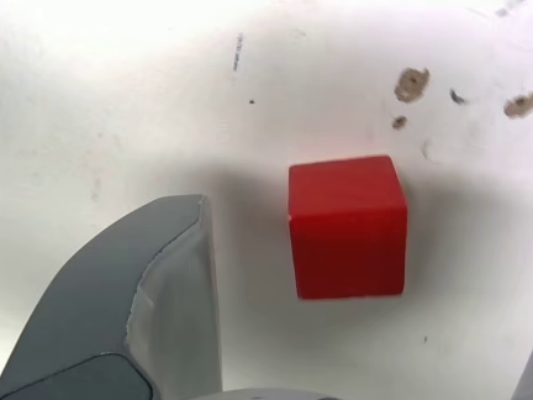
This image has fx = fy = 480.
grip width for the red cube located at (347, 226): 3.9 cm
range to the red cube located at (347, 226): 16.6 cm
